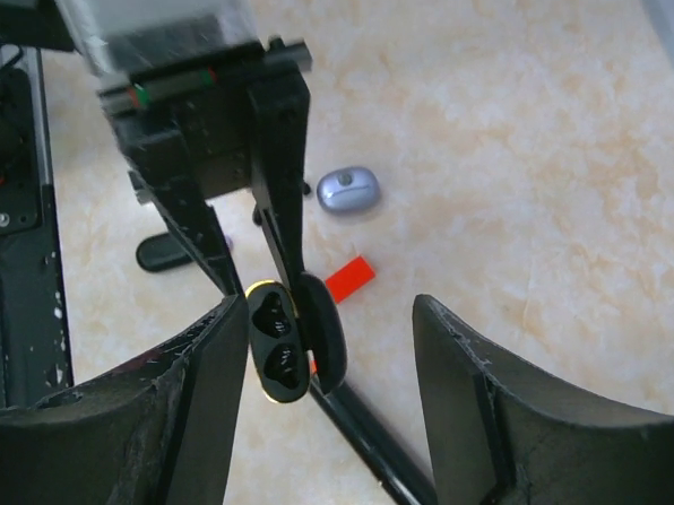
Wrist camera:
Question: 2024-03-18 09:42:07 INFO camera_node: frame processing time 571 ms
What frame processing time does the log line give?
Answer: The frame processing time is 571 ms.

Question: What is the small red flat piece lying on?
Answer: It is lying on the mottled beige surface.

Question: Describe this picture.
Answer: A wrist or gripper camera looks past its dark gripper fingers at another black gripper above a mottled beige surface, with a few small objects scattered on it.

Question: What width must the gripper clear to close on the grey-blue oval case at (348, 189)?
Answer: Close to 64 mm.

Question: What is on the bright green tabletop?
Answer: The surface is beige, not green.

